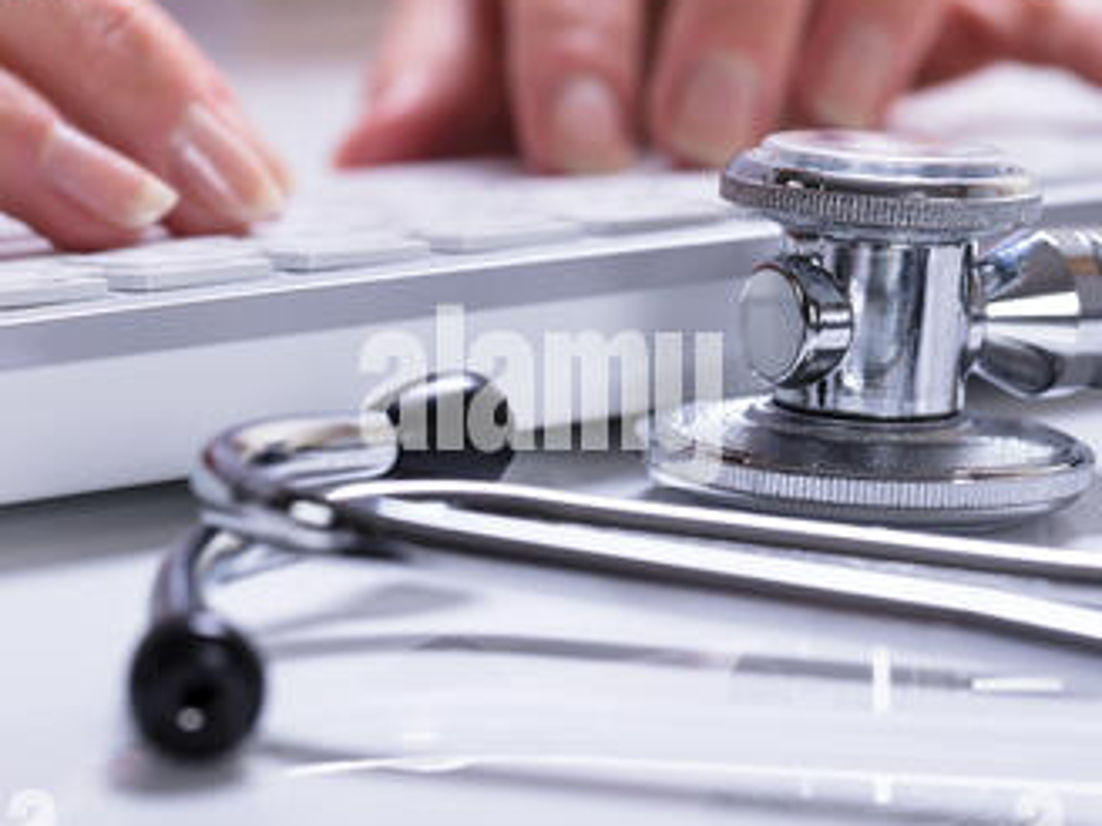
[request] how wide would u say the stethoscope earpiece located at (x=196, y=686) is
Measure in millimeters.
[reply] 12 mm
[request] From the camera, how far is the stethoscope earpiece located at (x=196, y=686)? Measure in millimeters.
[reply] 294 mm
[request] How far is the stethoscope chest piece from where the picture was taken? Measure in millimeters.
[reply] 362 mm
